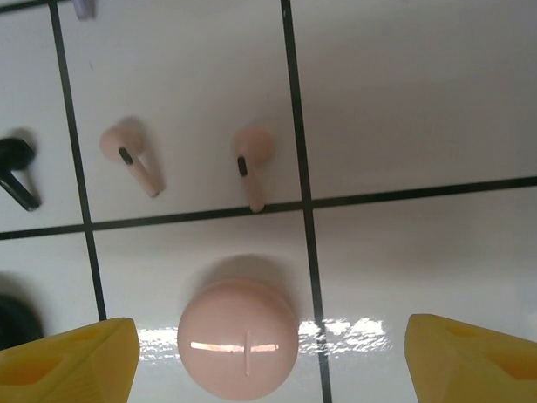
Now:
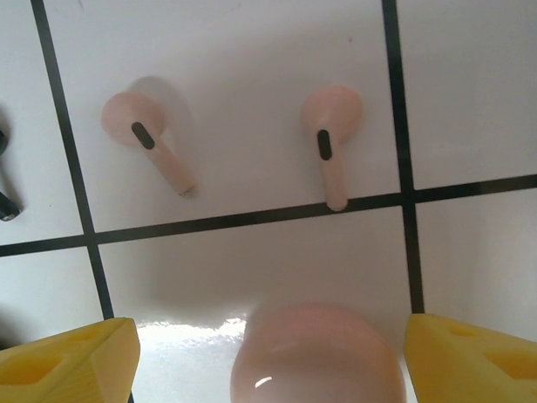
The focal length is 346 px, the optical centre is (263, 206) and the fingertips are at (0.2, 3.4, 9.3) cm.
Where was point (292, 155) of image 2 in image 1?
[228, 173]
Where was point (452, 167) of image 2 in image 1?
[338, 184]
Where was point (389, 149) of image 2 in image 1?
[294, 170]
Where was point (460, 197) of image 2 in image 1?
[344, 205]
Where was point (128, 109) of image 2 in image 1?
[116, 138]
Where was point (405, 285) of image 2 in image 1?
[306, 266]
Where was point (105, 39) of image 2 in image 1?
[106, 90]
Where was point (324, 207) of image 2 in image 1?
[248, 209]
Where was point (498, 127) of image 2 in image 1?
[368, 158]
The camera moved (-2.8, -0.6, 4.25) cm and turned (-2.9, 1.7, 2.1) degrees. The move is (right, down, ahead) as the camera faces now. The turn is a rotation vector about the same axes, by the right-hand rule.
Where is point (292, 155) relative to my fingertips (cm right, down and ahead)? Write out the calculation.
Same point in image 1: (228, 173)
Lens distortion: small
With the camera's turn undone = (228, 173) rotated by (2.9, -1.7, -2.1) degrees = (216, 157)
Shift in x = 216 − 292 = -76 px
Pixels from centre = 216 − 263 = -47 px
Depth = (focal length × move right − pixels from centre × move ahead) ÷ shift = (346 × (-2.8) − (-47) × 4.25) ÷ (-76) = (-968.8 − (-199.75)) ÷ (-76) = -769.05 ÷ (-76) = 10.1 cm
Right of the camera = (x − centre x) × depth ÷ focal length = (292 − 263) × 10.1 ÷ 346 = 0.8 cm
Down from the camera = (y − centre y) × depth ÷ focal length = (155 − 206) × 10.1 ÷ 346 = -1.5 cm
Offset = (right, down, depth) − fingertips = (0.8, -1.5, 10.1) − (0.2, 3.4, 9.3) = (0.6, -4.9, 0.8) cm
If I closed now, would that point be between the fingertips? no
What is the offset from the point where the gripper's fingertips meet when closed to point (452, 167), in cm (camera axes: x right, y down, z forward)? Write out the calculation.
Same point in image 1: (338, 184)
Lens distortion: small
With the camera's turn undone = (338, 184) rotated by (2.9, -1.7, -2.1) degrees = (326, 164)
Shift in x = 326 − 452 = -126 px
Pixels from centre = 326 − 263 = 63 px
Depth = (focal length × move right − pixels from centre × move ahead) ÷ shift = (346 × (-2.8) − 63 × 4.25) ÷ (-126) = (-968.8 − 267.75) ÷ (-126) = -1236.55 ÷ (-126) = 9.8 cm
Right of the camera = (x − centre x) × depth ÷ focal length = (452 − 263) × 9.8 ÷ 346 = 5.4 cm
Down from the camera = (y − centre y) × depth ÷ focal length = (167 − 206) × 9.8 ÷ 346 = -1.1 cm
Offset = (right, down, depth) − fingertips = (5.4, -1.1, 9.8) − (0.2, 3.4, 9.3) = (5.2, -4.5, 0.5) cm
If I closed now, would that point be between the fingertips? no
